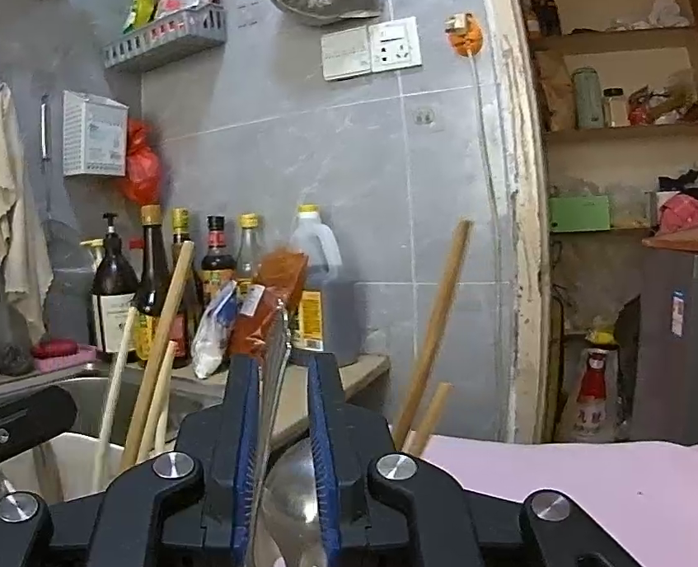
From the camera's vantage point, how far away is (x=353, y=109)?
80.2 cm

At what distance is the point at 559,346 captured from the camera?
168.8 cm

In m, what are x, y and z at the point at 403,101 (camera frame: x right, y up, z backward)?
(0.092, 0.285, -0.767)

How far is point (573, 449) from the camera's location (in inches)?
16.53

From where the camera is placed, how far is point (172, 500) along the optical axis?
72mm

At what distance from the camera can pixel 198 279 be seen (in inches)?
34.64

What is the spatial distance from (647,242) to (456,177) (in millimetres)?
821

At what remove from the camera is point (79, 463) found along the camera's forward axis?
0.218 metres

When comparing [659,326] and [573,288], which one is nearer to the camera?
[659,326]

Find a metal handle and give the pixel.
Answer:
[274, 387]

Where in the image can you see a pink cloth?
[692, 544]

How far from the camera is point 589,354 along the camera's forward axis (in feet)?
5.136

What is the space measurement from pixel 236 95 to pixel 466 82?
43.4 cm

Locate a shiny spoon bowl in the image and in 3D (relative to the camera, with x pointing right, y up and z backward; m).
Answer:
(292,503), at (-0.018, -0.081, -0.174)

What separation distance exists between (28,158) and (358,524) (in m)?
0.912

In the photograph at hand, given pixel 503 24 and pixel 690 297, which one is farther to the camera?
pixel 690 297

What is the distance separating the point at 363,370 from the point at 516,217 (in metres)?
0.323

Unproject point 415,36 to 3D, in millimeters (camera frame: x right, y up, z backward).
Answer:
(117, 387, -736)

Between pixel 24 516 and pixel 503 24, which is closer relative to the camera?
pixel 24 516

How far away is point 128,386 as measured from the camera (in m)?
0.716
